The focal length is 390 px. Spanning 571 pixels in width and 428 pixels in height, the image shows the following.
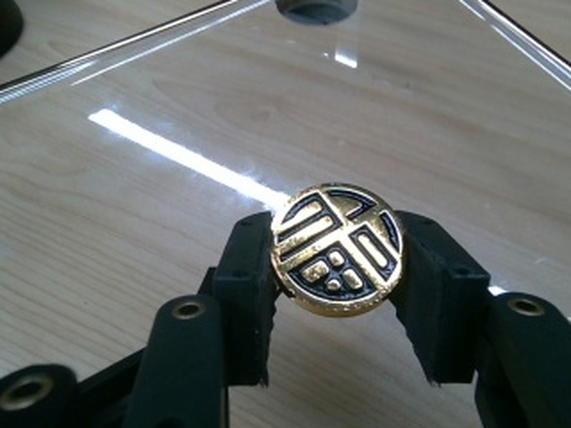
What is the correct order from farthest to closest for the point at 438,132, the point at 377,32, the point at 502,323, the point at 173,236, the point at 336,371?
the point at 377,32 → the point at 438,132 → the point at 173,236 → the point at 336,371 → the point at 502,323

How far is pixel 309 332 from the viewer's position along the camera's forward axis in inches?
5.51

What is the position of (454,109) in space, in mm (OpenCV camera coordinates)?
(84, -52, 189)

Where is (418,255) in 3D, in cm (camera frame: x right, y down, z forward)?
(2.9, 0.9, 8.2)

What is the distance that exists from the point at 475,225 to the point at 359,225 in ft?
0.299

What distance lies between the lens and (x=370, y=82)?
0.656ft

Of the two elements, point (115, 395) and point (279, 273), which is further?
point (279, 273)

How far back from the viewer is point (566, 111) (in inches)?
7.32

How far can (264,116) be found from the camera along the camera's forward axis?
0.191 m

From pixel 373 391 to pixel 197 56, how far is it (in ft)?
0.615

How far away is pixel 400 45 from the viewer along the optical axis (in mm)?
213

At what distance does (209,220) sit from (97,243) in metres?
0.046

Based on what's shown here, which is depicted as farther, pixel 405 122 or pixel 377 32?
pixel 377 32

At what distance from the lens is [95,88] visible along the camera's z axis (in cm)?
20.6

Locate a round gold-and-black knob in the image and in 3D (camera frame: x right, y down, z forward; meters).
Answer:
(338, 248), at (0.012, 0.008, 0.088)

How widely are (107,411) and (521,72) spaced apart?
0.763 feet

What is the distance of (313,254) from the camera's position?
88 mm

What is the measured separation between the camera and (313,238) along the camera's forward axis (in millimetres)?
90
